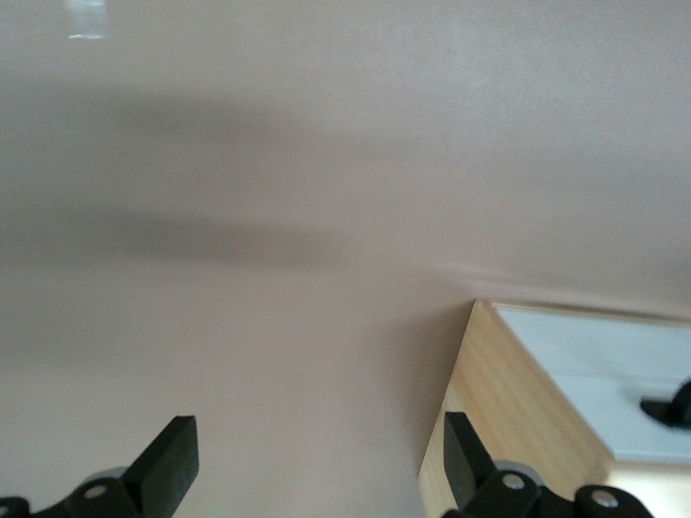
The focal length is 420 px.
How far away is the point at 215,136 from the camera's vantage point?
329 millimetres

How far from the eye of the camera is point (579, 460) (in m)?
0.247

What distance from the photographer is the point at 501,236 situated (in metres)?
0.390

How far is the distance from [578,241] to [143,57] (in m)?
0.404

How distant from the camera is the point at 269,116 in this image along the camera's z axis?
1.073 ft

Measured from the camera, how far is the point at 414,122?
0.341 m

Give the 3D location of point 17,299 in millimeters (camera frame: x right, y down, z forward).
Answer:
(-291, 31, 365)

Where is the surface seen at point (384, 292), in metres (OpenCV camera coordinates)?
(0.034, 0.028, 0.401)

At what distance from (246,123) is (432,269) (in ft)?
0.682

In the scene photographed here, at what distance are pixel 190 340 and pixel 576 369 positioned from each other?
0.335 m

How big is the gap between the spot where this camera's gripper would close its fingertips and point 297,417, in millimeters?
306

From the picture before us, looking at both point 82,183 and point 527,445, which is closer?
point 527,445

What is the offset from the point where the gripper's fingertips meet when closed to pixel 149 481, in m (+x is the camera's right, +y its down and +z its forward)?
(-0.045, -0.001, -0.048)

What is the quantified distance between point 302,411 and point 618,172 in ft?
1.270

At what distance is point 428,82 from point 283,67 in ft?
0.372

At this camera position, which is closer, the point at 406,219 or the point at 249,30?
the point at 249,30

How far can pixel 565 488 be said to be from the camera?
25.0 cm

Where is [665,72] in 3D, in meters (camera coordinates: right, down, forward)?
(0.264, -0.159, 0.346)

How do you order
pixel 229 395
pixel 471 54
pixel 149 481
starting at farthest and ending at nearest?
pixel 229 395, pixel 471 54, pixel 149 481

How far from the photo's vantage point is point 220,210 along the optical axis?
35.2 centimetres

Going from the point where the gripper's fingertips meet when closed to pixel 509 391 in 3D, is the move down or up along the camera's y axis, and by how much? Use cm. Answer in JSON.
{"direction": "down", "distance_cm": 3.8}

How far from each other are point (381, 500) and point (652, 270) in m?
0.404

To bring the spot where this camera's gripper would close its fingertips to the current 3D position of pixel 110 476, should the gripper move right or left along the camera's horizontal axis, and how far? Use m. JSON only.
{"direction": "left", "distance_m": 0.053}

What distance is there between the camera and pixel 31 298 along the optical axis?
1.199 feet

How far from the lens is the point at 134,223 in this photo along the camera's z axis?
1.146 ft

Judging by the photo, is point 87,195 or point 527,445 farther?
point 87,195

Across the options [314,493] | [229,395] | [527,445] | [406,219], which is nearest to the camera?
[527,445]
